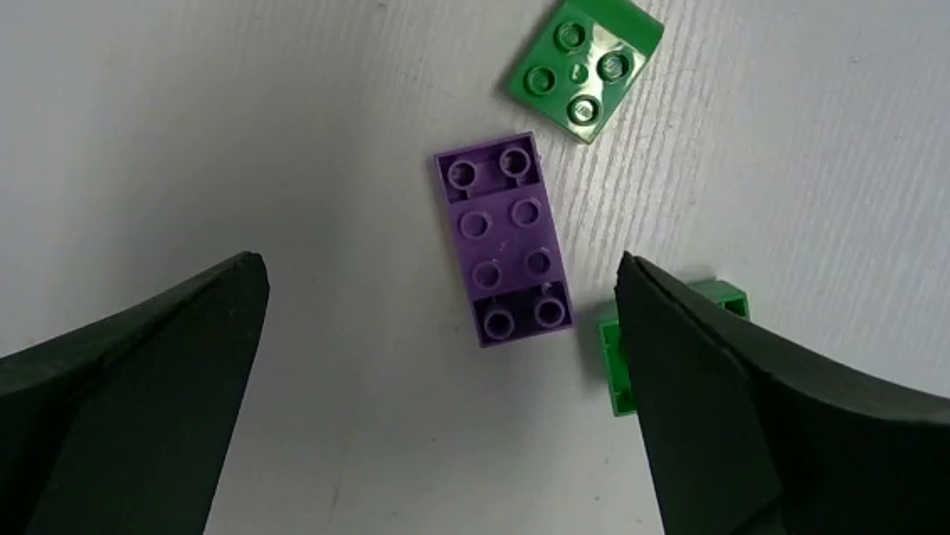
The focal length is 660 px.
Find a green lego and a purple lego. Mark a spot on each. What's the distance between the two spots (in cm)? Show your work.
Green lego: at (596, 44), depth ≈ 20.0 cm
Purple lego: at (491, 180), depth ≈ 20.8 cm
Gap in the image plane ≈ 5.2 cm
Depth gap = 20.8 - 20.0 = 0.8 cm
Straight-line distance = √(gap in the image plane² + depth gap²) = √(5.2² + 0.8²) = 5.3 cm
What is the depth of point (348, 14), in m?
0.22
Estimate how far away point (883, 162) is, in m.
0.22
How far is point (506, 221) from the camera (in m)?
0.21
